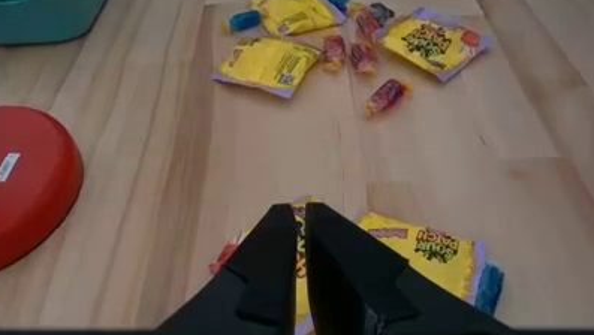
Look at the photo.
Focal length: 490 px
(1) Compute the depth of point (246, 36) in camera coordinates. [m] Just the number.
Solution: 0.462
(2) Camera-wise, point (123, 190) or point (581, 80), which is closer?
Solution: point (123, 190)
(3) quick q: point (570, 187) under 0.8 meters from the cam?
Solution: yes
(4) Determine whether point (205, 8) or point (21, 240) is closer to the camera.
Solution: point (21, 240)
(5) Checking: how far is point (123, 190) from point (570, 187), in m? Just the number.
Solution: 0.297
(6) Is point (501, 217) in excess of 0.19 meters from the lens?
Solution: yes
